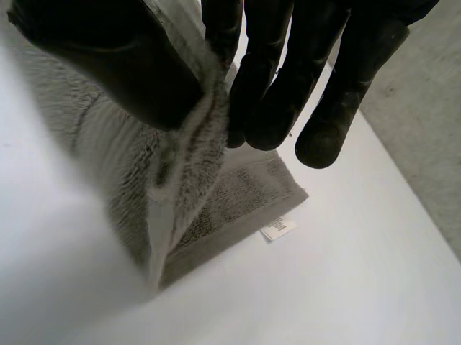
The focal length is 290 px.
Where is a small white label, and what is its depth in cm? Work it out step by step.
Location: (277, 228)
Edges: (273, 220), (282, 235)
Span in the image = √((282 - 273)² + (235 - 220)²) = 17 px
Physical span ≈ 1.9 cm
Distance = focal length · physical span / span in the image = 290 · 1.9 / 17 = 32.4 cm
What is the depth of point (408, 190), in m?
0.61
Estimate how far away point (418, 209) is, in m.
0.59
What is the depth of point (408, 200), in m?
0.58
